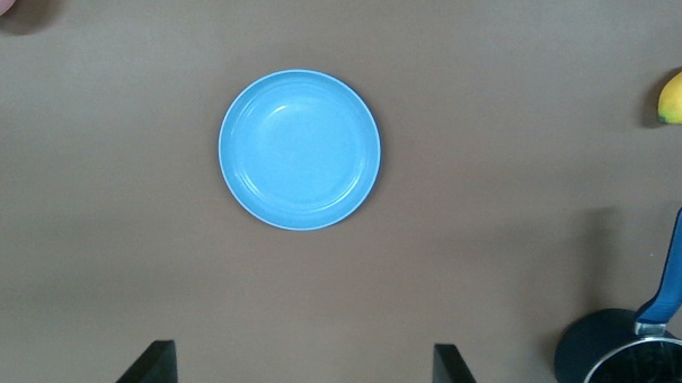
Test item: indicate whether the blue plate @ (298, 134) is located left or right of the gripper.
Answer:
Left
The blue plate: how far in front of the fingers, along the direction the hand points?
Answer:
~39.9 cm
Is the blue plate higher or lower than the gripper's aim point in the wrist camera, and by what distance?
Answer:
9.1 cm up
